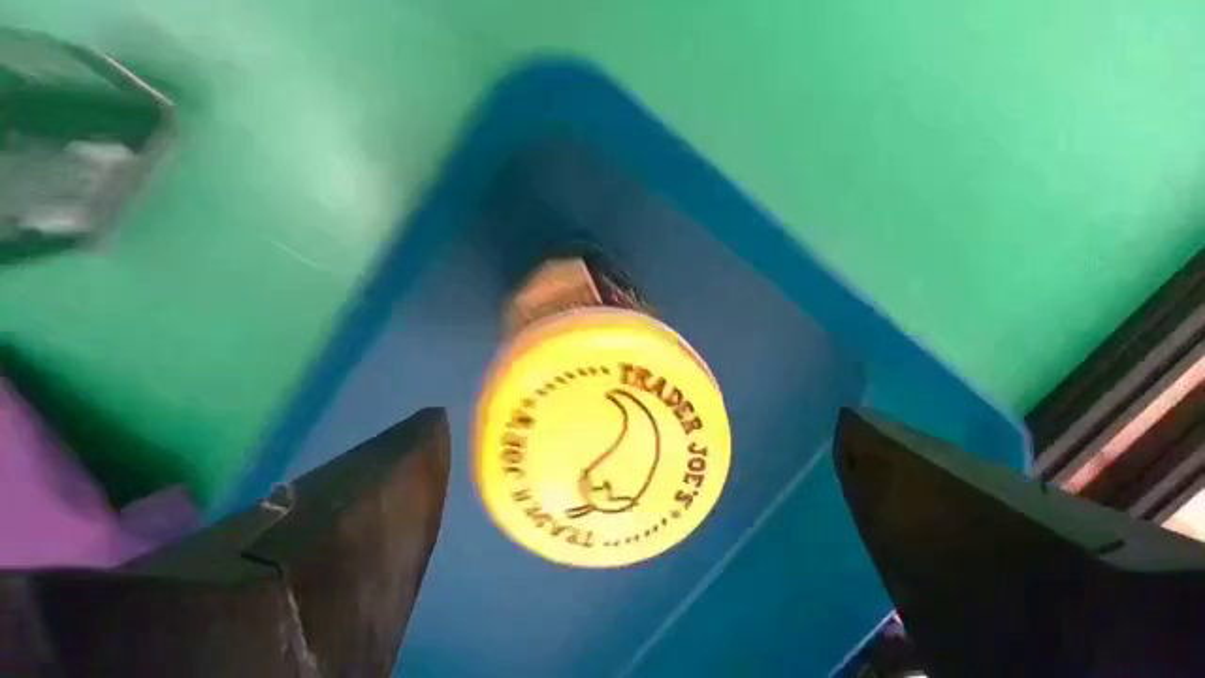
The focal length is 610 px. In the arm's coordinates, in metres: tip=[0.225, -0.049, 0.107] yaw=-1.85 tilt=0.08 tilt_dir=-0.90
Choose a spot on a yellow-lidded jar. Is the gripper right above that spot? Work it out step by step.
Yellow-lidded jar: at (603, 437)
Going straight down, the gripper lands at: (654, 424)
Offset right in the picture ~ -0.010 m
Offset up in the picture ~ -0.002 m
Picture right, in the arm's axes = (cos(yaw), sin(yaw)) = (cos(-1.85), sin(-1.85)) = (-0.276, -0.961)
Picture up, in the arm's axes = (-sin(yaw), cos(yaw)) = (0.961, -0.276)
Move = offset right * picture right + offset up * picture up = -0.010 * (-0.276, -0.961) + (-0.002) * (0.961, -0.276) = (0.001, 0.010) m
New position = tip + move = (0.225, -0.049) + (0.001, 0.010) = (0.226, -0.039) m
Length of the move = sqrt(0.001**2 + 0.010**2) = 0.010 m
Lined up (within 0.02 m)? 0.010 < 0.02, so yes
